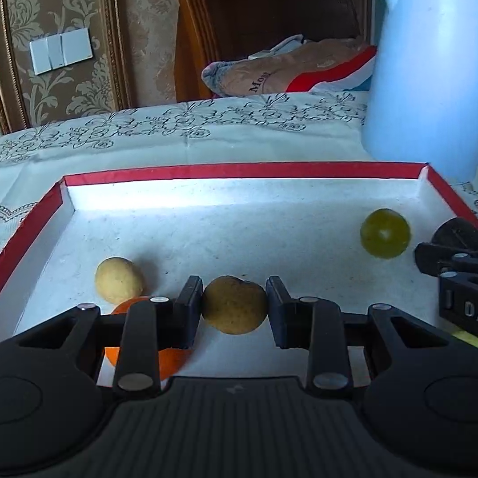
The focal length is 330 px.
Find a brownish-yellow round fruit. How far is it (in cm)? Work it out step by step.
Position in the image: (233, 302)
Opposite edges: (226, 333), (242, 280)
Size in pixels = sqrt((242 - 226)**2 + (333 - 280)**2) = 55 px
True size ~ 2.4 cm
Depth = focal length * true size / size in pixels = 330 * 2.4 / 55 = 14.4 cm
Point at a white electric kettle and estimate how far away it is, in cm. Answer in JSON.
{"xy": [438, 86], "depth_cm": 26.3}
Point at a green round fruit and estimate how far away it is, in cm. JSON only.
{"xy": [386, 236], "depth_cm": 19.7}
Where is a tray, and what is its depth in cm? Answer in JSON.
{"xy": [255, 222], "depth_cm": 25.2}
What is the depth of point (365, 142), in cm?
36.3
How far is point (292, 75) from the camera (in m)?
0.97
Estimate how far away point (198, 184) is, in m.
0.26
